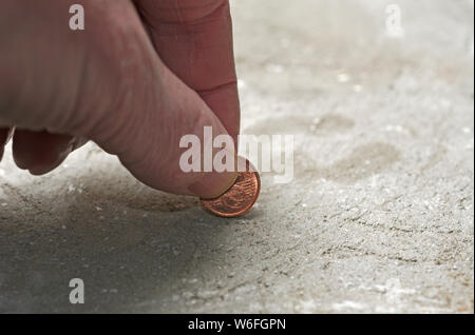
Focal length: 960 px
What is the true 3D distance from the copper coin near 236,195 to pixel 436,125 in centimeters?
8.8
Give me the depth of the copper coin near 236,195. Give it in centimeters.
25.0
Find the distance between pixel 436,125 and the camera. Give it in centimeters.
30.8
Pixel 13,33 or pixel 424,74: which one is nearer the camera?
pixel 13,33
Quick one: depth of pixel 112,280 in centimeters?
22.6
What distance separates pixel 112,280 from pixel 424,74 in centimeters?
16.6
